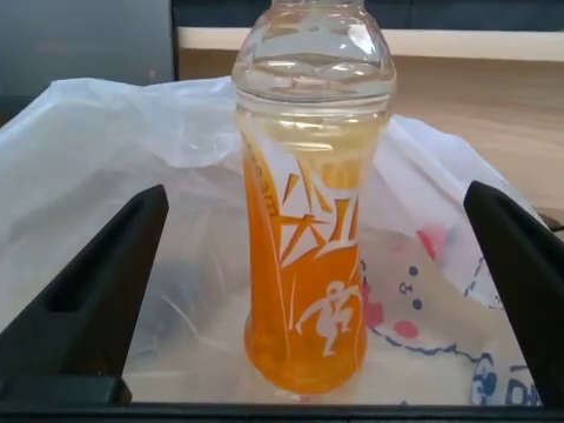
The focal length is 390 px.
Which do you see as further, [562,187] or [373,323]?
[562,187]

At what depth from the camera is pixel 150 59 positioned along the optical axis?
35.6 cm

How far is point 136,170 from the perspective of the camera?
0.203 meters

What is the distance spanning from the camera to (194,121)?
8.07 inches

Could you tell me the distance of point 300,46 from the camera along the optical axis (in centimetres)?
13.7

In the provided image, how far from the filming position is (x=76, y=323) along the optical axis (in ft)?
0.242

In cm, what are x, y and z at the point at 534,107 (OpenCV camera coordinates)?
(25.2, -10.4, 37.8)

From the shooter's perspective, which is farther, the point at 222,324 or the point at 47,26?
the point at 47,26

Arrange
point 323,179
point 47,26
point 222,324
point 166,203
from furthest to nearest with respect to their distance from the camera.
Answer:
point 47,26, point 222,324, point 323,179, point 166,203

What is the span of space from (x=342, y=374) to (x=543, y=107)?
1.132 feet

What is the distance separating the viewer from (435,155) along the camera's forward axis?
0.246 meters

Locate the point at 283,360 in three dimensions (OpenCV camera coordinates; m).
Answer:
(0.001, 0.073, 0.191)

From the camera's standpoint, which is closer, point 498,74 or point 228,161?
point 228,161

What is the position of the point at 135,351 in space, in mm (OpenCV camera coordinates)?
(-84, 81, 225)

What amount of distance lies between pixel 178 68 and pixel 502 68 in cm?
31.4

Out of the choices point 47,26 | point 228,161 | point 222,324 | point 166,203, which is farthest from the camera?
point 47,26

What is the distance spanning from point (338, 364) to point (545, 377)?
122 millimetres

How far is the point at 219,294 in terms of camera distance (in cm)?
27.5

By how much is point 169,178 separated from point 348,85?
0.390 ft

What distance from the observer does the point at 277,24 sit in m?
0.140

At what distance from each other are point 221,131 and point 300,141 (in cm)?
8.5

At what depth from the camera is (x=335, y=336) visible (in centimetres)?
18.7

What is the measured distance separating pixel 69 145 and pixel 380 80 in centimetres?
12.9
